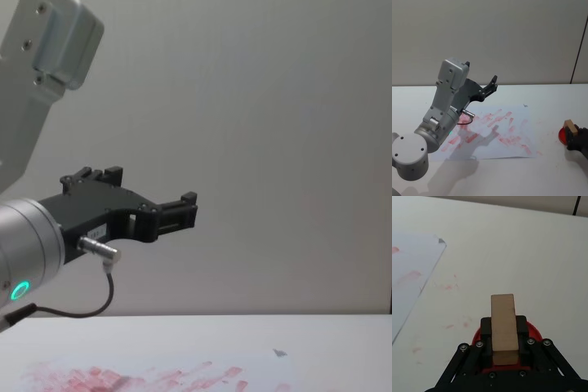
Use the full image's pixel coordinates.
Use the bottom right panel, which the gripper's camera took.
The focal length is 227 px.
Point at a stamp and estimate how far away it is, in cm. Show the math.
Pixel: (503, 325)
Edges: (502, 294), (506, 364)
Size in the image = √((506 - 502)² + (364 - 294)²) = 70 px
True size ≈ 4.8 cm
Depth = focal length · true size / size in the image = 227 · 4.8 / 70 = 15.6 cm
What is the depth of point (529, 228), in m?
0.34
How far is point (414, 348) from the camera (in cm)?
20.2
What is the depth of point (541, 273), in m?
0.28
